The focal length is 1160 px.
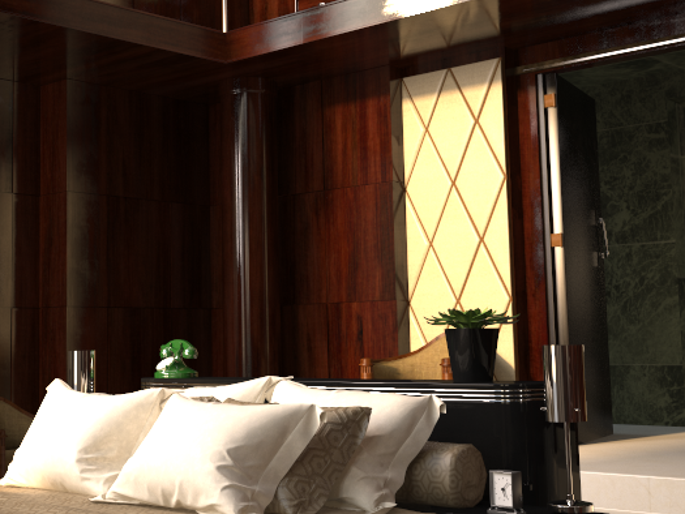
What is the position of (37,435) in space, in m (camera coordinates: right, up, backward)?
(-0.83, -0.49, -3.11)

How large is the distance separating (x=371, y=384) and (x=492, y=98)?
108 inches

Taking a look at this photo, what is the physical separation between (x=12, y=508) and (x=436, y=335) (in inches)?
132

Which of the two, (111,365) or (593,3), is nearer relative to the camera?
(593,3)

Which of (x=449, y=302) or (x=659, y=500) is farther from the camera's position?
(x=449, y=302)

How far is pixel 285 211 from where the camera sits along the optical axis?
21.1 feet

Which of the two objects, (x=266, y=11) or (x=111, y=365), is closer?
(x=111, y=365)

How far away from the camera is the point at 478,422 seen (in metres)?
3.08

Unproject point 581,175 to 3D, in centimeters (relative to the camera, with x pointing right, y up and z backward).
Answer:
(121, 42, -602)

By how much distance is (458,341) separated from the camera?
3.20 m

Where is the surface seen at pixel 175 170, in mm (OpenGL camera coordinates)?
(-965, 501, -6626)

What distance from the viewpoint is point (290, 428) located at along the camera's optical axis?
8.91 ft

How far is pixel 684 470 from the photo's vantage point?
4542 mm

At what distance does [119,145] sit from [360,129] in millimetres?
1341

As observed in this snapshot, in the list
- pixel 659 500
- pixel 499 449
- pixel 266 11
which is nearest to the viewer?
pixel 499 449

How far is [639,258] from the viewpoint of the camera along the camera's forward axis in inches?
273

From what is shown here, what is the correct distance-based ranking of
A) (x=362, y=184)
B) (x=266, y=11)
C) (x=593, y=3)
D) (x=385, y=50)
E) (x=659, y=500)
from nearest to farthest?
(x=659, y=500), (x=593, y=3), (x=385, y=50), (x=362, y=184), (x=266, y=11)

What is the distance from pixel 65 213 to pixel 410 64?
6.46 feet

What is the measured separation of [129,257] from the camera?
20.7 feet

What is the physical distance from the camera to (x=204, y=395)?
338 cm

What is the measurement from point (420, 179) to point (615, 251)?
1.65m

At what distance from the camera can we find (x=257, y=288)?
611cm

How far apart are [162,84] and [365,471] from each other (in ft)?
12.7
